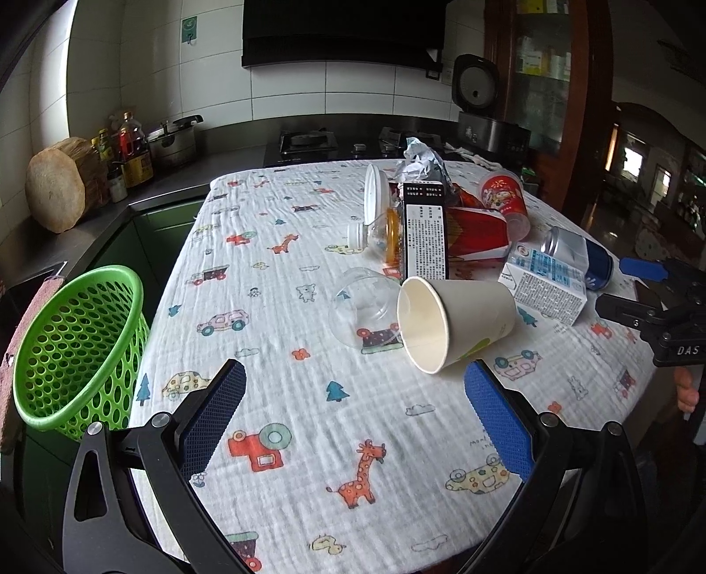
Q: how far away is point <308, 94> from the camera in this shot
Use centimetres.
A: 98.6 centimeters
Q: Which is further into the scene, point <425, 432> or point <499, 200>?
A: point <499, 200>
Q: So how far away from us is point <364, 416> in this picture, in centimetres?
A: 17.8 centimeters
